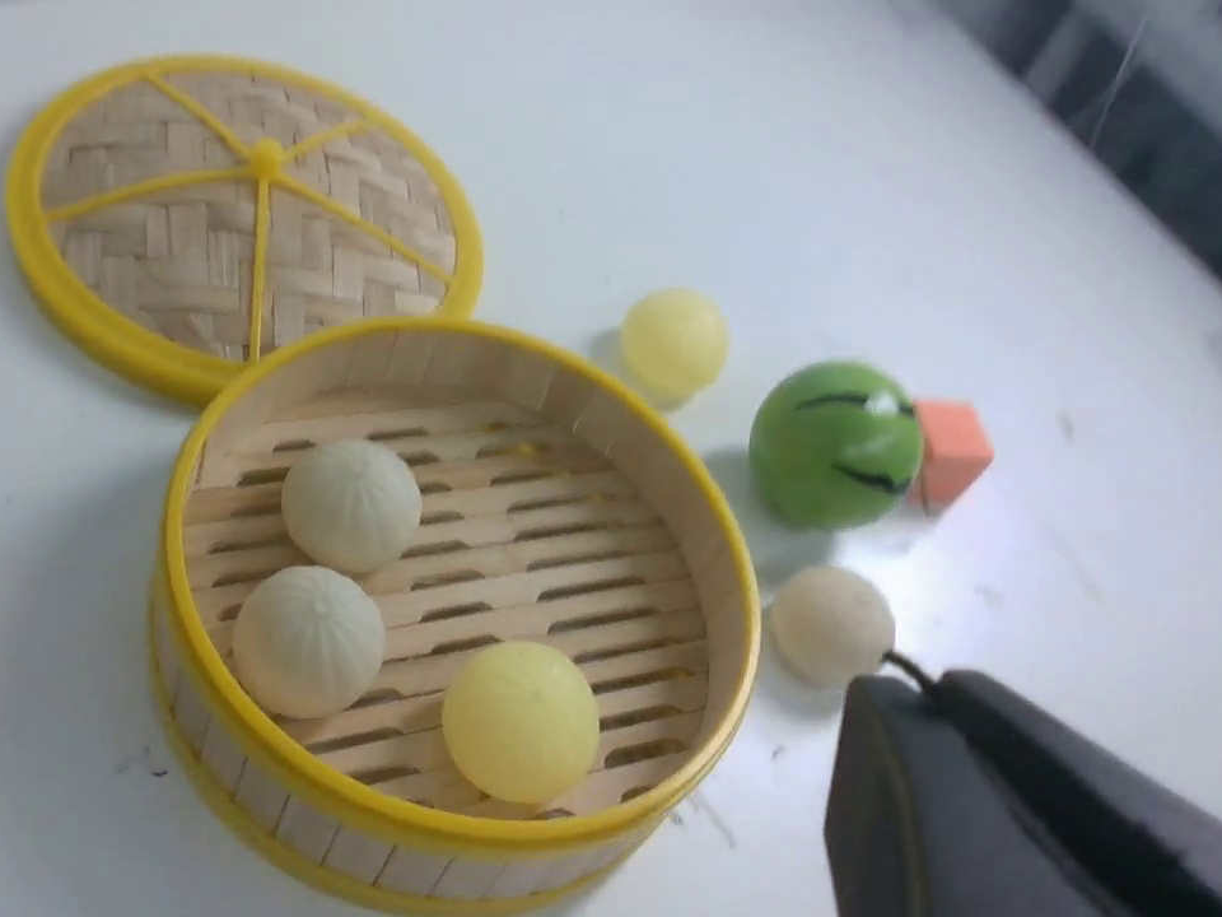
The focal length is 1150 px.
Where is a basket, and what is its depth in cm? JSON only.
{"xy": [574, 555], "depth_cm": 47.0}
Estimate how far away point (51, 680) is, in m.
0.405
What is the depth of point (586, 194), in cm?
65.5
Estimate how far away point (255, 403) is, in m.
0.439
